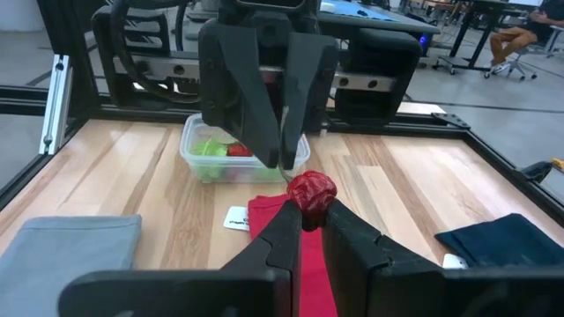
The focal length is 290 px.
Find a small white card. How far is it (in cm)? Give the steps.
Position in the image: (235, 221)
Edges: (225, 218), (248, 218)
Apparent span = 248 - 225 = 23 px
Real span ~ 2.8 cm
Distance = focal length * real span / apparent span = 290 * 2.8 / 23 = 35.3 cm
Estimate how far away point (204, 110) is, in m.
0.165
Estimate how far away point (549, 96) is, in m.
3.881
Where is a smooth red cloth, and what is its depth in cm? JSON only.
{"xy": [315, 295], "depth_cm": 26.9}
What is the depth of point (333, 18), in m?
0.815
